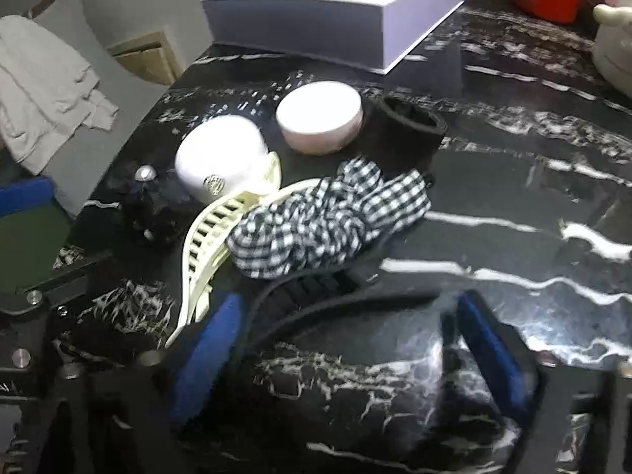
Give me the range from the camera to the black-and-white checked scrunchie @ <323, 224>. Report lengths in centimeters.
13

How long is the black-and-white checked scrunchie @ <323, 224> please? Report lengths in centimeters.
9

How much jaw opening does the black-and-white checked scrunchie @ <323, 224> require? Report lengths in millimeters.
37

